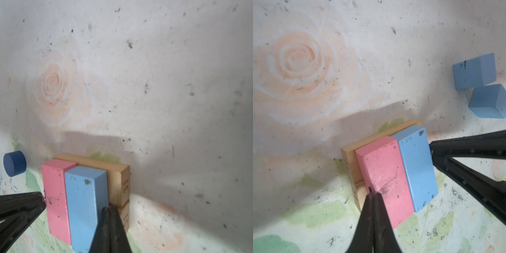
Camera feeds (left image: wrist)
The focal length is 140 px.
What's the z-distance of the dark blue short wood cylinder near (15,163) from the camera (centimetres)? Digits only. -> 18.1
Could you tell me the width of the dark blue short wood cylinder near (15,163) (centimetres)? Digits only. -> 3.0
